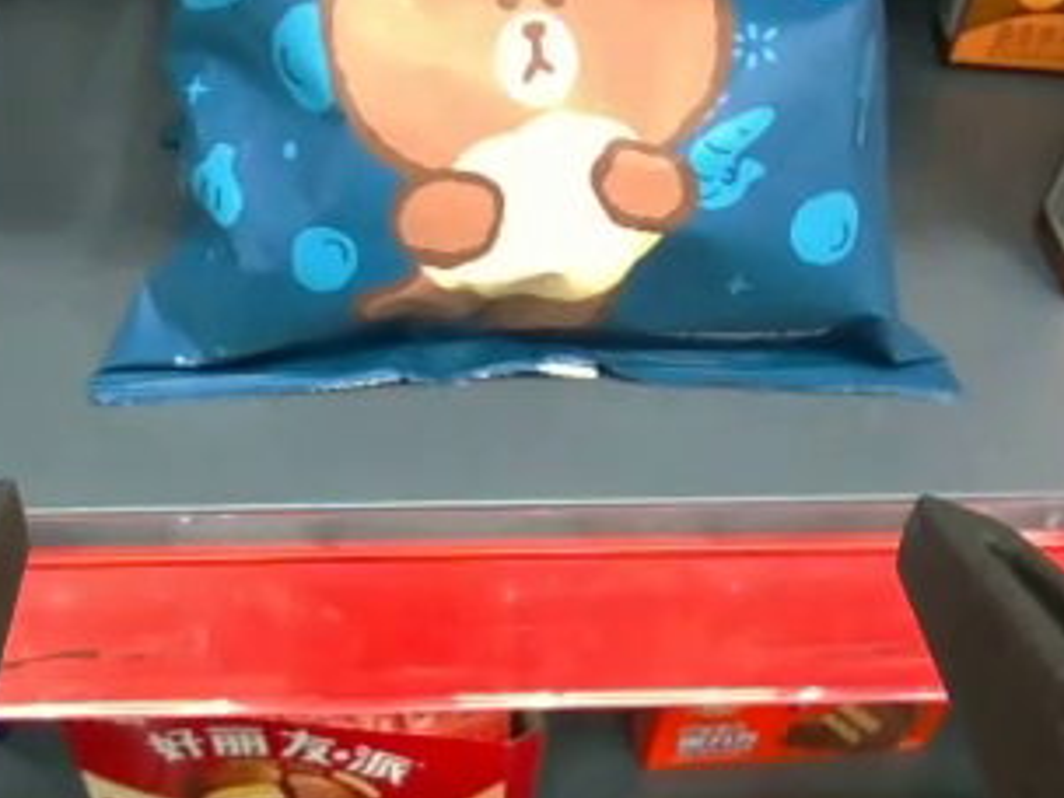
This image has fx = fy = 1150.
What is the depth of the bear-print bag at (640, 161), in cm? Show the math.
Physical size: about 14.3 cm
Edge pixels: (188, 166), (885, 159)
Size in pixels = sqrt((885 - 188)^2 + (166 - 159)^2) = 697 px
Depth = focal length * physical size / size in pixels = 1150 * 14.3 / 697 = 23.6 cm
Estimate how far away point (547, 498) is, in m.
0.241
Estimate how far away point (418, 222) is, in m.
0.225
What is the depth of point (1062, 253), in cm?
29.0
